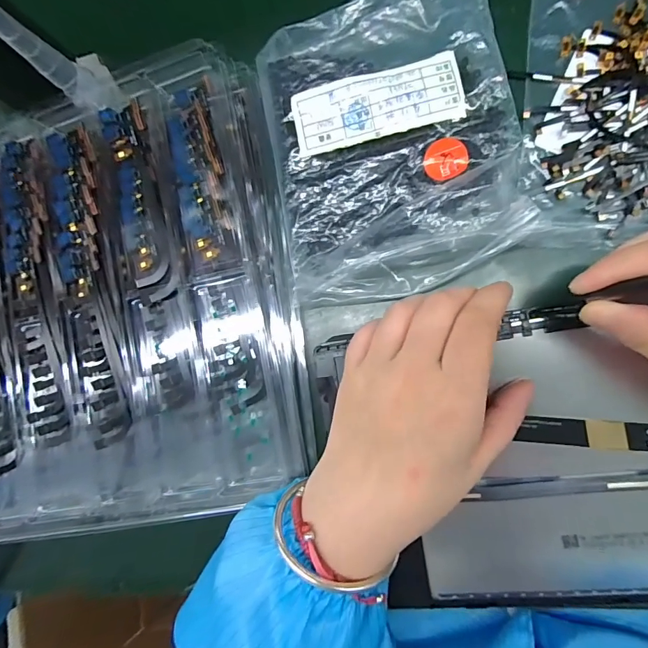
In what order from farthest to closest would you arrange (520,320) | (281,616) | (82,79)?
1. (82,79)
2. (520,320)
3. (281,616)

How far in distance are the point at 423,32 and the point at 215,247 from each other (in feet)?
0.60

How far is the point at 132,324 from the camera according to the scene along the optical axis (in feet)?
0.84

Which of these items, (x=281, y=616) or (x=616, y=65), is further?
(x=616, y=65)

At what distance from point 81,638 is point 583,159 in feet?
2.54

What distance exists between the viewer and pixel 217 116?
0.26 m

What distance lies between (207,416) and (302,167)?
0.16 meters

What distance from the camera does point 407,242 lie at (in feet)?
0.81

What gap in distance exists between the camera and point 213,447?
0.25 meters

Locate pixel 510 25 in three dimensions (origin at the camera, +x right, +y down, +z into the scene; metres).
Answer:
(0.109, -0.173, 0.241)

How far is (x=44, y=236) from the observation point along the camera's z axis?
27.2 centimetres

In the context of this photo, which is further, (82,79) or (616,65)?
(82,79)

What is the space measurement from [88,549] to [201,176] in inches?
22.33

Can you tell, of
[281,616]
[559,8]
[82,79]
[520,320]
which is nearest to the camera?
[281,616]

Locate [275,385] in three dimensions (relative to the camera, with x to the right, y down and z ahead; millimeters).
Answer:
(-28, 37, 244)

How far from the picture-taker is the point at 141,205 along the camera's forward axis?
0.881 feet

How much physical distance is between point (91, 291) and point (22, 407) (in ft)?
0.28

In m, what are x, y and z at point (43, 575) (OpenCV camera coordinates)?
(-0.363, 0.326, 0.540)

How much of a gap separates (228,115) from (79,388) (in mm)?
195

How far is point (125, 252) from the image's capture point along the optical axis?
0.26 metres

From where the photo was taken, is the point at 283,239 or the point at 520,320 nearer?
the point at 520,320

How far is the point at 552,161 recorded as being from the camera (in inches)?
9.05

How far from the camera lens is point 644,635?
29.2 centimetres
